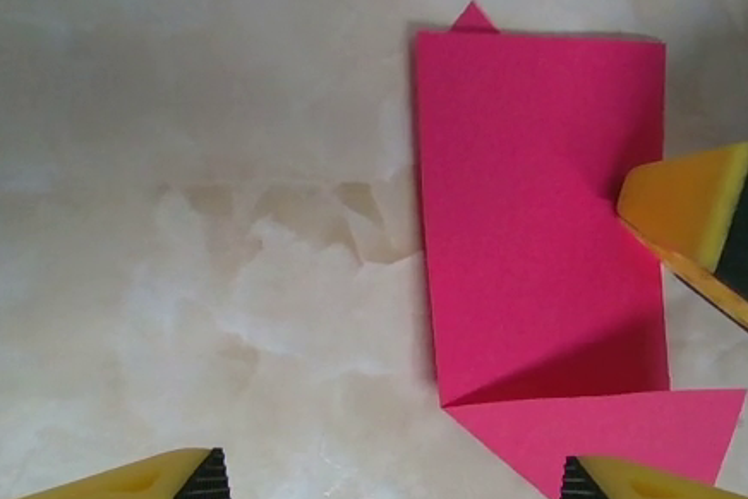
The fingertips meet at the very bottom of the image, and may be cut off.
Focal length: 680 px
Question: How far forward must the end effector still travel before its fingertips draw level with the paper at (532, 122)?
a) 12 cm b) 6 cm c) 25 cm d) 3 cm
Answer: a)

Question: On which side, left or right, of the fingers is the paper?
a) left b) right
Answer: b)

